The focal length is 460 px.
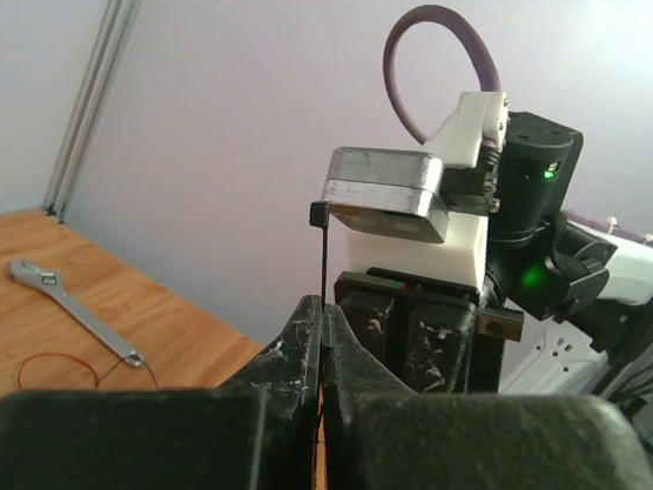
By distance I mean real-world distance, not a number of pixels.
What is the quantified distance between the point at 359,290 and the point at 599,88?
658 mm

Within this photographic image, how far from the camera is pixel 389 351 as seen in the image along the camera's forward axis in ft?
0.63

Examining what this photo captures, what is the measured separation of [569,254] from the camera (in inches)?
11.06

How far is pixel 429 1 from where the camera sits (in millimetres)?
692

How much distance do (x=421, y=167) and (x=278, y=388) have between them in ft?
0.33

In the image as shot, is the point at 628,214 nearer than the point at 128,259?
Yes

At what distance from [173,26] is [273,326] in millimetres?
548

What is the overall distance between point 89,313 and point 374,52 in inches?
22.65

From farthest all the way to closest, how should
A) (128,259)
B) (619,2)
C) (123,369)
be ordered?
1. (128,259)
2. (619,2)
3. (123,369)

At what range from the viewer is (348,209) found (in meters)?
0.17

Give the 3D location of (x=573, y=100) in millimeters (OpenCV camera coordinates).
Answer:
(366, -214, 680)

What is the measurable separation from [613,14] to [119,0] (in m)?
0.77

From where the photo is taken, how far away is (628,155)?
0.68 m

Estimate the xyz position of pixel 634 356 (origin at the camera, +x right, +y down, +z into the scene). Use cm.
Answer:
(31.8, 11.5, 46.9)

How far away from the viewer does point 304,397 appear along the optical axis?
74 mm

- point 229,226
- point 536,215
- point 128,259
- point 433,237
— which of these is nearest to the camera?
point 433,237

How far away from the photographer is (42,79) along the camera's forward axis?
28.53 inches

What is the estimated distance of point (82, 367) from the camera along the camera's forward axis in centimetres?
55.2

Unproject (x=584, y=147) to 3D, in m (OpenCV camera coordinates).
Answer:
(0.387, -0.146, 0.689)

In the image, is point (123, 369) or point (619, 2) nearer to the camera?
point (123, 369)

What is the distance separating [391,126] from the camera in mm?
739

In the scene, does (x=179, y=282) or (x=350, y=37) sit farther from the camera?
(x=179, y=282)

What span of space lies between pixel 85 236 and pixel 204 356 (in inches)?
16.01
